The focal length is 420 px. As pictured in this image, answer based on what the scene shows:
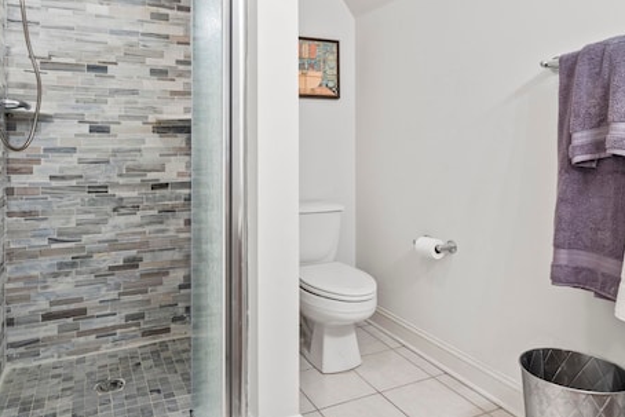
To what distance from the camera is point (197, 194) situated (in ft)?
4.90

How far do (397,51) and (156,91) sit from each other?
4.34ft

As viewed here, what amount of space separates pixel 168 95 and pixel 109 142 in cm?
38

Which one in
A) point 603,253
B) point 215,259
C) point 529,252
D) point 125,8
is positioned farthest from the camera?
point 125,8

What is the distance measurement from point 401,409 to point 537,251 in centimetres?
84

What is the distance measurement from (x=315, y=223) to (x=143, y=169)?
95cm

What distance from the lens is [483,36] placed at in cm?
183

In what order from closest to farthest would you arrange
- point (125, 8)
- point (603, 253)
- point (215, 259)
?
point (215, 259) < point (603, 253) < point (125, 8)

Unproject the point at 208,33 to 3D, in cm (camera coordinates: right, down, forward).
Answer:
(-31, -52, 122)

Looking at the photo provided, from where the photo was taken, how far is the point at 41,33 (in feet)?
6.05

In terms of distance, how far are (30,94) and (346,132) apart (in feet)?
5.70

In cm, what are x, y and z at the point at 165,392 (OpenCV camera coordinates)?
(-60, 75, 169)

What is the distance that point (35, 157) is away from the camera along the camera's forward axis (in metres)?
1.87

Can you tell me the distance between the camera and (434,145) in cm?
214

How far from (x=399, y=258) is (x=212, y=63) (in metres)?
1.62

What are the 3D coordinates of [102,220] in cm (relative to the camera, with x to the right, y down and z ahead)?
(-104, 6, 204)

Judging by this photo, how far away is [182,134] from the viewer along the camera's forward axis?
85.3 inches

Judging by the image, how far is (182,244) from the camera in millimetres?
2216

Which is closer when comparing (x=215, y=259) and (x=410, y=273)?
(x=215, y=259)

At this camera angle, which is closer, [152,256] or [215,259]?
[215,259]

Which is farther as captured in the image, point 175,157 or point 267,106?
point 175,157

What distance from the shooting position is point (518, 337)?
5.73 ft

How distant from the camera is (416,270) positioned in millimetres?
2282
